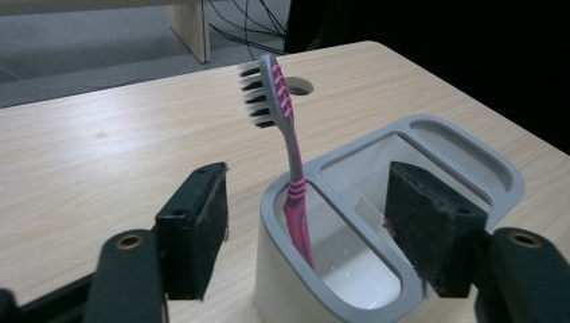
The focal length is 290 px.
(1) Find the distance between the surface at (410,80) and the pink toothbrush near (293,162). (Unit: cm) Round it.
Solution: 43 centimetres.
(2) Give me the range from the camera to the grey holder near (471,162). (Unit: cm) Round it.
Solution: 19 centimetres.
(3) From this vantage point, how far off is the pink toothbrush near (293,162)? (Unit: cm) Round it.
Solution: 13 centimetres.
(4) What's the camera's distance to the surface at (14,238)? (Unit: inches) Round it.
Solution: 8 inches.
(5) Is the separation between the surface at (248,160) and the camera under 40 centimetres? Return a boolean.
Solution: True
